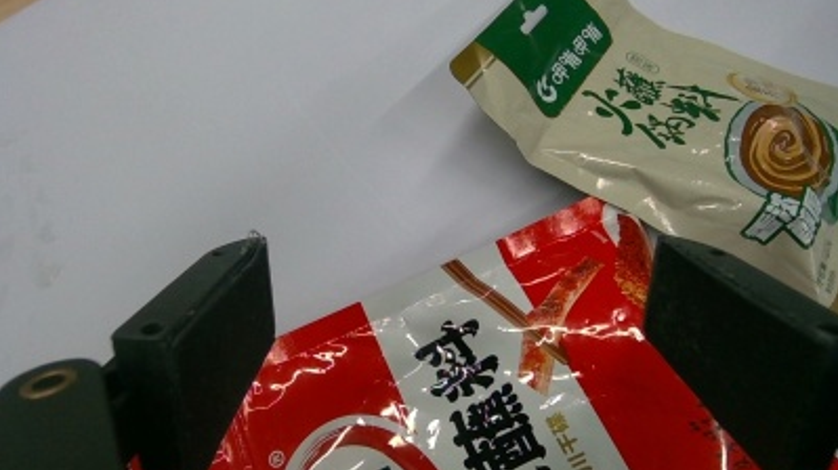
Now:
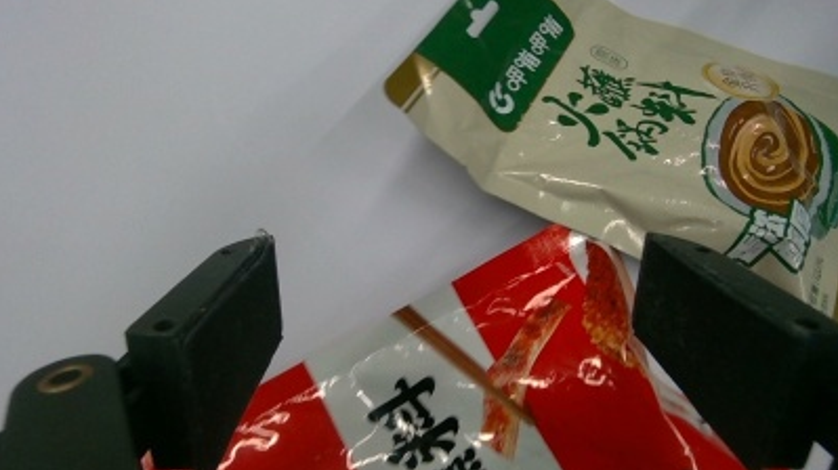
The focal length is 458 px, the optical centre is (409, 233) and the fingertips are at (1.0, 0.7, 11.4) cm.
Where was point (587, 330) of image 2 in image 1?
[618, 284]
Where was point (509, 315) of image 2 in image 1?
[547, 270]
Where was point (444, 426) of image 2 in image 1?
[484, 364]
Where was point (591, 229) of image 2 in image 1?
[623, 203]
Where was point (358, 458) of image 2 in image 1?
[404, 389]
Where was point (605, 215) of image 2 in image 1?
[636, 192]
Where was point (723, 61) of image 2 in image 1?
[747, 72]
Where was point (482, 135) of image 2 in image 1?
[530, 117]
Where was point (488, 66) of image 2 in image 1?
[536, 59]
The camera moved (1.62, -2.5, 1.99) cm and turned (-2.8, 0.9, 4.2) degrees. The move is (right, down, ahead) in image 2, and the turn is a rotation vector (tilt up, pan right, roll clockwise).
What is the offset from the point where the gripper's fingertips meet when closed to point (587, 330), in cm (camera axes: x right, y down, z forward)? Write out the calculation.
Match in image 1: (618, 284)
Lens distortion: small
With the camera's turn undone = (618, 284) rotated by (2.8, -0.9, -4.2) degrees = (611, 246)
Shift in y = 246 - 330 = -84 px
Pixels from centre = 246 - 233 = 13 px
Depth = (focal length * move down - pixels from centre * move ahead) / shift = (458 * (-2.5) - 13 * 1.99) / (-84) = (-1145 - 25.87) / (-84) = -1170.87 / (-84) = 13.9 cm
Right of the camera = (x - centre x) * depth / focal length = (587 - 409) * 13.9 / 458 = 5.4 cm
Down from the camera = (y - centre y) * depth / focal length = (330 - 233) * 13.9 / 458 = 2.9 cm
Offset = (right, down, depth) - fingertips = (5.4, 2.9, 13.9) - (1.0, 0.7, 11.4) = (4.4, 2.2, 2.5) cm
Between the fingers? no
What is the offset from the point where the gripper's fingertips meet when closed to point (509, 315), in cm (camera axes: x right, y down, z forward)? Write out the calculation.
Match in image 1: (547, 270)
Lens distortion: small
With the camera's turn undone = (547, 270) rotated by (2.8, -0.9, -4.2) degrees = (540, 238)
Shift in y = 238 - 315 = -77 px
Pixels from centre = 238 - 233 = 5 px
Depth = (focal length * move down - pixels from centre * move ahead) / shift = (458 * (-2.5) - 5 * 1.99) / (-77) = (-1145 - 9.95) / (-77) = -1154.95 / (-77) = 15.0 cm
Right of the camera = (x - centre x) * depth / focal length = (509 - 409) * 15.0 / 458 = 3.3 cm
Down from the camera = (y - centre y) * depth / focal length = (315 - 233) * 15.0 / 458 = 2.7 cm
Offset = (right, down, depth) - fingertips = (3.3, 2.7, 15.0) - (1.0, 0.7, 11.4) = (2.3, 2.0, 3.6) cm
Between the fingers? no
